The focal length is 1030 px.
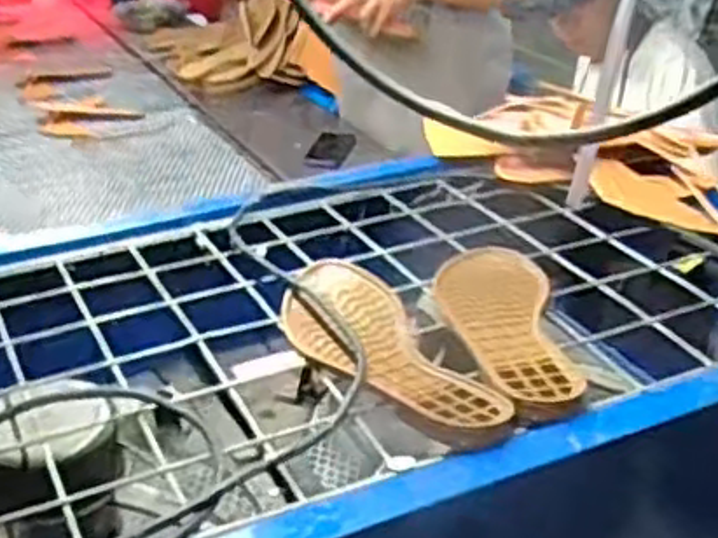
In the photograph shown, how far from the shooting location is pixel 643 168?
1059 millimetres

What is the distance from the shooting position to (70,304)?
0.887 metres

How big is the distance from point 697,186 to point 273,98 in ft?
6.029

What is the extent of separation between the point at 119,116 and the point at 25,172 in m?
0.410

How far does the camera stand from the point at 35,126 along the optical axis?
2665 mm

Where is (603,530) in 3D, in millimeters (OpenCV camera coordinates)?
(242, 258, 1020)

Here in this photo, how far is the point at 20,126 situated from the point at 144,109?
1.078 ft

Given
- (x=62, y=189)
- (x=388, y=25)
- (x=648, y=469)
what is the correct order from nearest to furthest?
1. (x=648, y=469)
2. (x=388, y=25)
3. (x=62, y=189)

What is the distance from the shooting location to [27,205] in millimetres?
2310

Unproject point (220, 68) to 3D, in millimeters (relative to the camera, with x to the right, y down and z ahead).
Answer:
(-388, -563, 2893)

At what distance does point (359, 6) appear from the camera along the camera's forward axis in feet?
7.011

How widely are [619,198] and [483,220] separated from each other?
132 mm

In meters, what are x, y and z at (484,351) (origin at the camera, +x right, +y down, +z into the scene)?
(0.095, 0.062, 0.774)

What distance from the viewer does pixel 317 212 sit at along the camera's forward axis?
1048 mm

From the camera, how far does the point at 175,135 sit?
102.40 inches

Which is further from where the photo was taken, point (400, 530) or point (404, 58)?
point (404, 58)

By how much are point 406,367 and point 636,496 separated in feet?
1.282

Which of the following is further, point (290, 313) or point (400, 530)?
point (400, 530)

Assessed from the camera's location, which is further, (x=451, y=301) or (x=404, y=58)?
(x=404, y=58)

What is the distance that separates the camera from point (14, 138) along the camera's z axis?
8.494ft

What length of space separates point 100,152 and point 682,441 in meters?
1.838

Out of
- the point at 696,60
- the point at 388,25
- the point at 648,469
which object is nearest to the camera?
the point at 648,469

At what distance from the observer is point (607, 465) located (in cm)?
102.5
